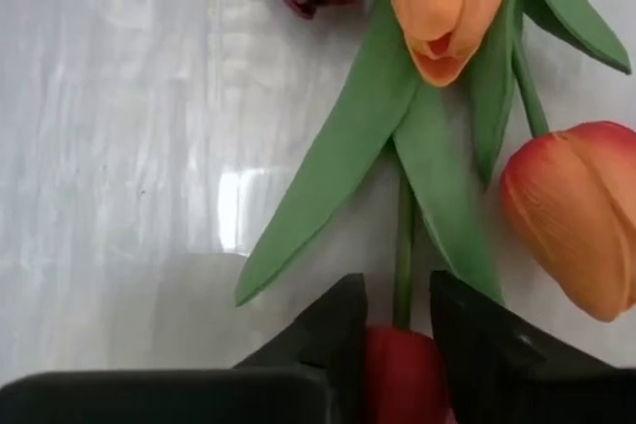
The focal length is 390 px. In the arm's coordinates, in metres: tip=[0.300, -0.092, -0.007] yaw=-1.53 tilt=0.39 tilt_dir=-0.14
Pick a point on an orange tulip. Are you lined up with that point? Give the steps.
Orange tulip: pixel (596, 218)
Where the gripper would land: (396, 291)
Gap right in the image ≈ 0.041 m
Gap up in the image ≈ 0.019 m
Image right, in the arm's axes = (cos(yaw), sin(yaw)) = (cos(-1.53), sin(-1.53)) = (0.041, -0.999)
Image up, in the arm's axes = (-sin(yaw), cos(yaw)) = (0.999, 0.041)
Move = gap right * image right + gap up * image up = 0.041 * (0.041, -0.999) + 0.019 * (0.999, 0.041) = (0.021, -0.040) m
Goal = tip + move = (0.300, -0.092) + (0.021, -0.040) = (0.321, -0.132) m
Distance to move = sqrt(0.021^2 + (-0.040)^2) = 0.045 m
Lined up (within 0.02 m)? 0.045 >= 0.02, so no
